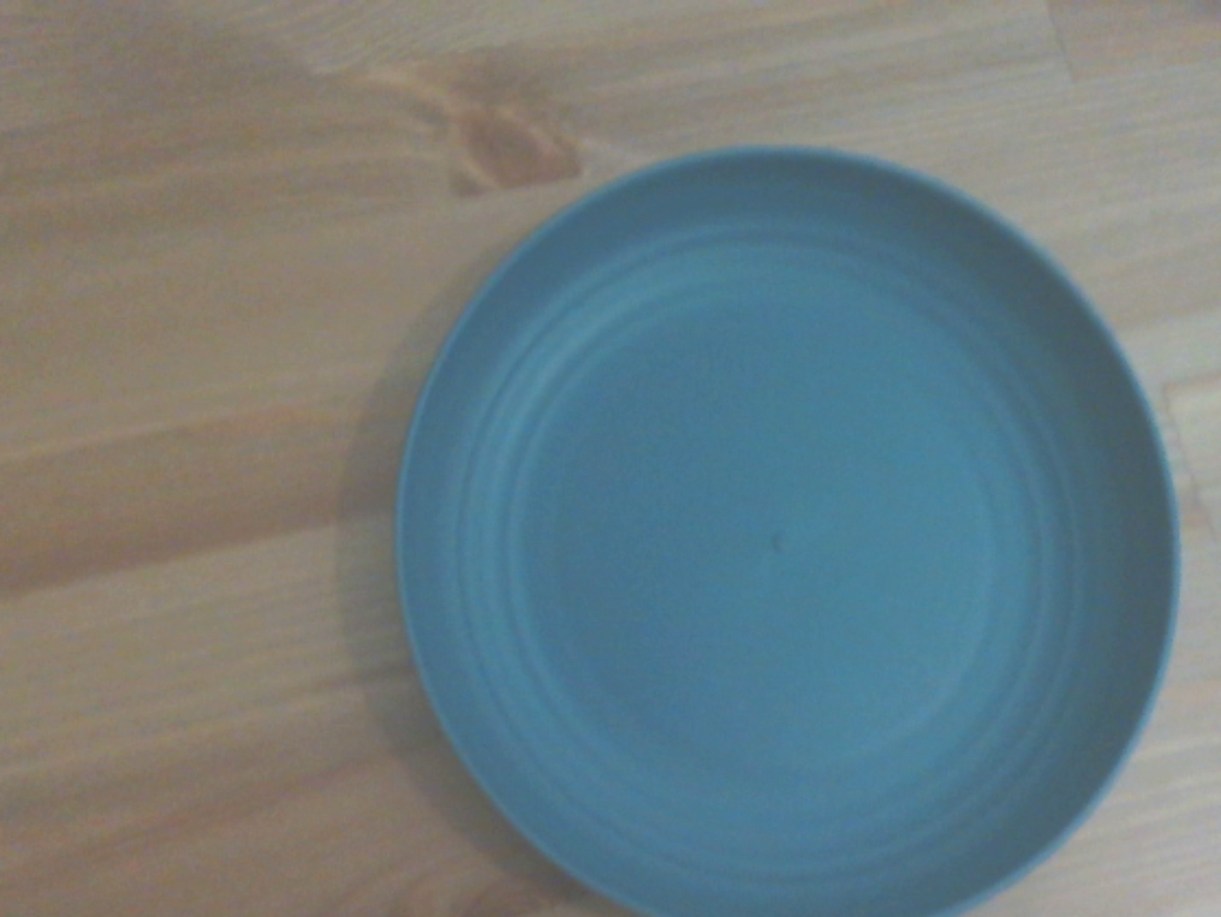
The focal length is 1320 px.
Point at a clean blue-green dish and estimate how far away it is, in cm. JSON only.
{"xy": [791, 515], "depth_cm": 34.9}
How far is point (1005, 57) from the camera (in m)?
0.398
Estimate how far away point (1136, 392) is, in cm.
34.7
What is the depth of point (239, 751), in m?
0.325
